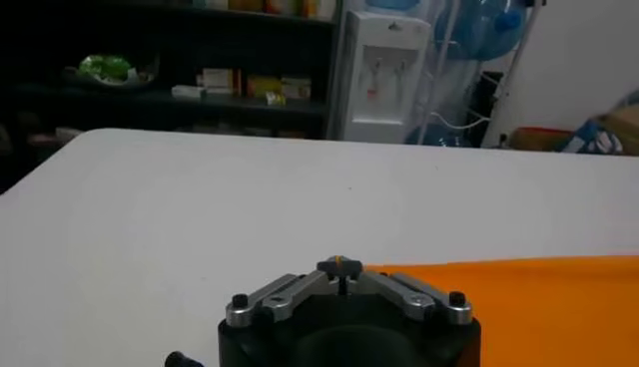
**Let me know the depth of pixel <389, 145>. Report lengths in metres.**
Along the camera's viewing axis, pixel <389, 145> is 0.48 metres out.

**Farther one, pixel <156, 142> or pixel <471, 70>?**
Of pixel <156, 142> and pixel <471, 70>, the more remote from the camera is pixel <471, 70>.

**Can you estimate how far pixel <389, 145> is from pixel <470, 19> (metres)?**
As the crow flies, pixel <470, 19> to pixel <389, 145> is 1.14 metres.

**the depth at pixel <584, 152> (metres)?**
The estimated depth of pixel <584, 152> from the camera is 1.75 metres.

